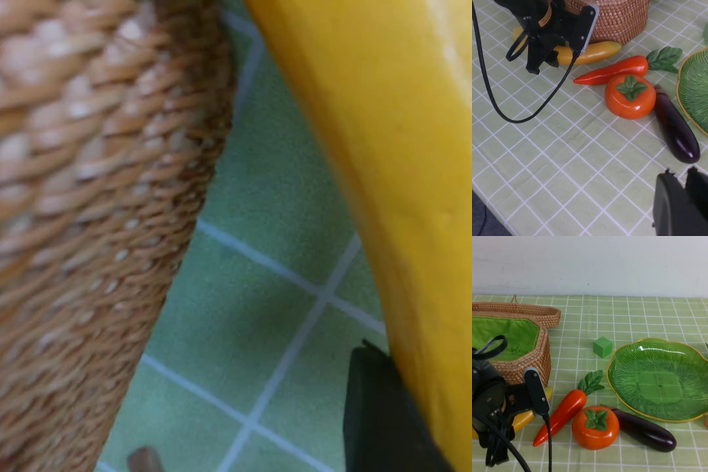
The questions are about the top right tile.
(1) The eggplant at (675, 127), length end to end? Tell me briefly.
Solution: Probably 137 millimeters.
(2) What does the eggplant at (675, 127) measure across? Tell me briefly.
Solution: About 41 millimeters, judging by the image.
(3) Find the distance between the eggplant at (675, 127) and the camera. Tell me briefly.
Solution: About 479 millimeters from the camera.
